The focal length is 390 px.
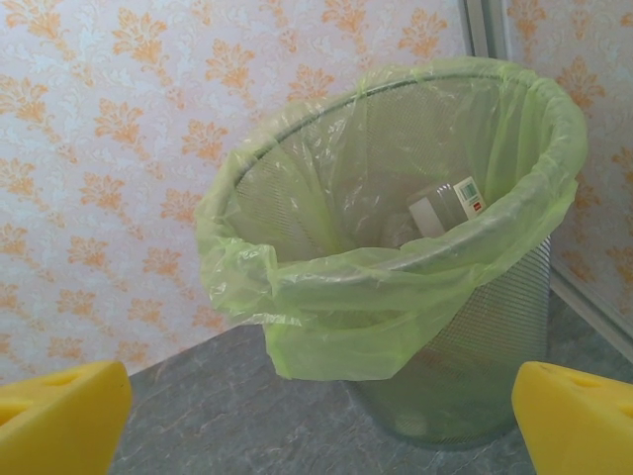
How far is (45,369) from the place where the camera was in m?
0.606

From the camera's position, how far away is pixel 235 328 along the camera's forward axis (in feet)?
2.039

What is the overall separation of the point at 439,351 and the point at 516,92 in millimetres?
196

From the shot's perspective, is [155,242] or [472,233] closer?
[472,233]

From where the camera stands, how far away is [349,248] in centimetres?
44.3

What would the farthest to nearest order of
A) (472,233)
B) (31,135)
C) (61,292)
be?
(61,292)
(31,135)
(472,233)

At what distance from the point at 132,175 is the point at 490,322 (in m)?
0.425

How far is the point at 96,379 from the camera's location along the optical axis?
8.1 cm

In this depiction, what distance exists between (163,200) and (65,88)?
15.8cm

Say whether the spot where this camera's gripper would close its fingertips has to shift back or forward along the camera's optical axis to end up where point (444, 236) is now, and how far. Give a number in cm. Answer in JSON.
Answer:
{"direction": "forward", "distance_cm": 9.7}

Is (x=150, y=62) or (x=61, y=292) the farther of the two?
(x=61, y=292)

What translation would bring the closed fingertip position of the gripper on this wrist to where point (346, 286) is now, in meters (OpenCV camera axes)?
(0.013, -0.009, 0.103)

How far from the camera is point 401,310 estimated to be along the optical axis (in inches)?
7.86

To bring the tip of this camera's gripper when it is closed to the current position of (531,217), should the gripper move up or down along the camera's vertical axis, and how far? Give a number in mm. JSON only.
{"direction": "up", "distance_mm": 44}

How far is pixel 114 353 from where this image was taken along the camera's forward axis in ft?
2.017

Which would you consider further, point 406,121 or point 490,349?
point 406,121

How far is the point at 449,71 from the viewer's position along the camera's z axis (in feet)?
1.128

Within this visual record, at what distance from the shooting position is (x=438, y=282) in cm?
18.9

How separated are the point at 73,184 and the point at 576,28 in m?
0.550

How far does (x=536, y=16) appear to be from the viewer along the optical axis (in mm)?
371

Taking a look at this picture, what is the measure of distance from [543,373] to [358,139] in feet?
1.142

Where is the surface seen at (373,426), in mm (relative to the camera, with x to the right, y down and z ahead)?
(58, 209, 419)

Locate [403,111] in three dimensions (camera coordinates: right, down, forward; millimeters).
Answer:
(83, -124, 388)

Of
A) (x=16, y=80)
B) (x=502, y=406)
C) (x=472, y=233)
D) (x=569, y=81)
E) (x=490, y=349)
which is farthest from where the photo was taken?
(x=16, y=80)

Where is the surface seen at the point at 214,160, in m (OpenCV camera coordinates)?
(-0.132, -0.091, 0.481)

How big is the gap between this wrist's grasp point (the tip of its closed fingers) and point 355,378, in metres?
0.162

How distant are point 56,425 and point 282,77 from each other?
0.431 m
